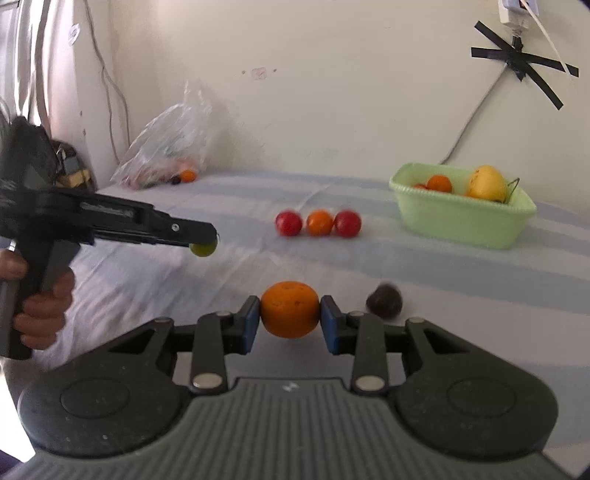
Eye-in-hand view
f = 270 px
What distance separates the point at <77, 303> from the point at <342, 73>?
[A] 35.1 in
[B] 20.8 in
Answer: B
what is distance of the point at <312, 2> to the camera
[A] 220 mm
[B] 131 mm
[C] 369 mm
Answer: C
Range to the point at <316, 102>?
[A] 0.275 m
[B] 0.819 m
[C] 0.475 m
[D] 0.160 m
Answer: C
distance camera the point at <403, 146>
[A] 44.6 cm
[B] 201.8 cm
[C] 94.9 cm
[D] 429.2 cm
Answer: A
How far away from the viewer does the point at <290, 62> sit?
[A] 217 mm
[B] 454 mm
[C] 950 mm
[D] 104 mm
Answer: B
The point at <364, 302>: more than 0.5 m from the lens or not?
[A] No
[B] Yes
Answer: A
